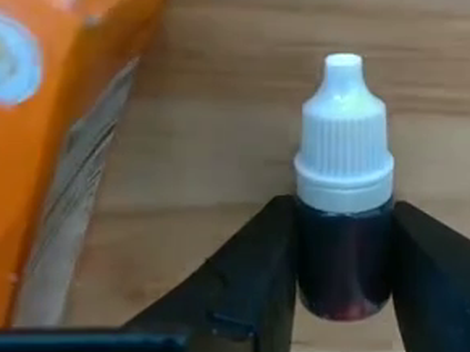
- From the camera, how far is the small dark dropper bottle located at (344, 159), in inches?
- 3.3 in
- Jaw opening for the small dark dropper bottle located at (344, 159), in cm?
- 1.6 cm
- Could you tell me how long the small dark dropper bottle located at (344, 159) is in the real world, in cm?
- 4.7 cm
